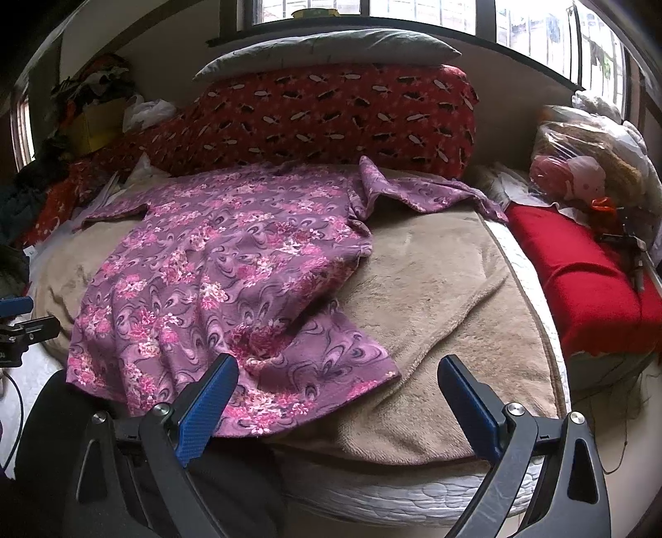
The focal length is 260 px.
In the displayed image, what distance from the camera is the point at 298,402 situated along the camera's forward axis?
0.183 m

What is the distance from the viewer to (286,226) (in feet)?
1.122

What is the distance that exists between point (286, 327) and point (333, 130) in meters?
0.551

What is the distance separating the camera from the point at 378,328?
9.34 inches

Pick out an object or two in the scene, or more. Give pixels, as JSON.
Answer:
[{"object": "grey pillow", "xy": [331, 50]}, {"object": "red cloth", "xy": [587, 282]}]

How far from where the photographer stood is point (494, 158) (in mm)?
707

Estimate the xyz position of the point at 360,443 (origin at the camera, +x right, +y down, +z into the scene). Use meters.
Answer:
(0.020, 0.127, 0.172)

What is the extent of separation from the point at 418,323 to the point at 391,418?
97 millimetres

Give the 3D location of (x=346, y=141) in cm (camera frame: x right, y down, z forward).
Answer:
(3.0, -36.1, 58.0)

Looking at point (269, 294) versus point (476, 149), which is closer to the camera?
point (269, 294)

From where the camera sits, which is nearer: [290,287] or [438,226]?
[290,287]

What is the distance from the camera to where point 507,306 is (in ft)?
0.815

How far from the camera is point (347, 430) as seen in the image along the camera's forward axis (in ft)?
0.584

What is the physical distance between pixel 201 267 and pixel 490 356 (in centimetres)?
34.3

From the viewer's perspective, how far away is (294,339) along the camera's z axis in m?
0.216

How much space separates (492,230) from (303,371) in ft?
1.307

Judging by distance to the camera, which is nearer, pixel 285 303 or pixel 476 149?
pixel 285 303

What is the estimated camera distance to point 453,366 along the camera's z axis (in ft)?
0.320
